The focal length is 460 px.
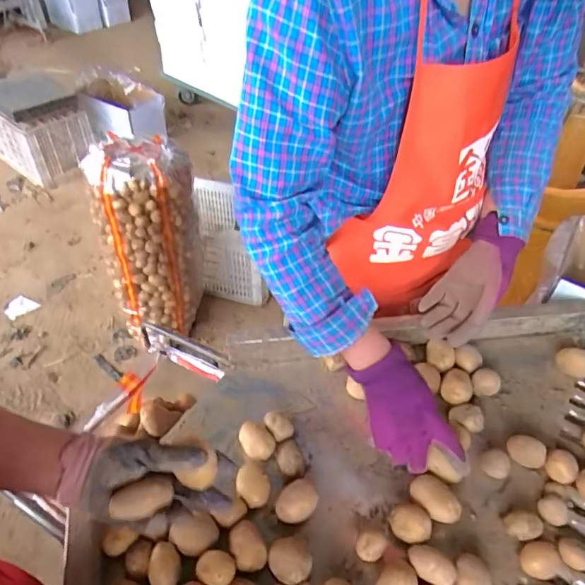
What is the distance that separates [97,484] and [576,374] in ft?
2.090

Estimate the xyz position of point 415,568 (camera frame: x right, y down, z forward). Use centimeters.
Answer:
(12.9, 28.8, 48.6)

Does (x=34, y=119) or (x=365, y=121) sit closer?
(x=365, y=121)

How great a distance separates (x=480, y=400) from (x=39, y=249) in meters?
2.059

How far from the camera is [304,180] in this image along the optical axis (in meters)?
0.526

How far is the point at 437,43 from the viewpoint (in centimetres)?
49.0

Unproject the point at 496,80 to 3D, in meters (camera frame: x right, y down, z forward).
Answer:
(0.216, -0.224, 0.493)

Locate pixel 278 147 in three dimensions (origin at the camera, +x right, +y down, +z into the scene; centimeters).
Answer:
(-1.4, -15.3, 48.9)

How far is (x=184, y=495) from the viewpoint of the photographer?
0.499m

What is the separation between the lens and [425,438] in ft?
1.749

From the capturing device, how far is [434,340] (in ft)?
2.284

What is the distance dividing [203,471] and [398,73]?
0.476 m

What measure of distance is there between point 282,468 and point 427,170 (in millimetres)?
413

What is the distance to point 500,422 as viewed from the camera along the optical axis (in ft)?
2.132

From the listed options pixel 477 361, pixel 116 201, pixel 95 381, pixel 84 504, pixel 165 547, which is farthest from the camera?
pixel 95 381

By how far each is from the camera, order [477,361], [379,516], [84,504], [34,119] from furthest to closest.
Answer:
[34,119], [477,361], [379,516], [84,504]

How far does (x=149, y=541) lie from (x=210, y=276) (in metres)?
1.359

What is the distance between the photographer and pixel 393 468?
59.4cm

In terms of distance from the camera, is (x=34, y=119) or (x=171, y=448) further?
(x=34, y=119)

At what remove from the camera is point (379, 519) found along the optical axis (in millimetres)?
550

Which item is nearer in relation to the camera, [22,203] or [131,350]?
[131,350]

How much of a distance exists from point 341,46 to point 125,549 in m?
0.562

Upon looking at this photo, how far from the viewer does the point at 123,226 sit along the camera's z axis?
133.0 centimetres
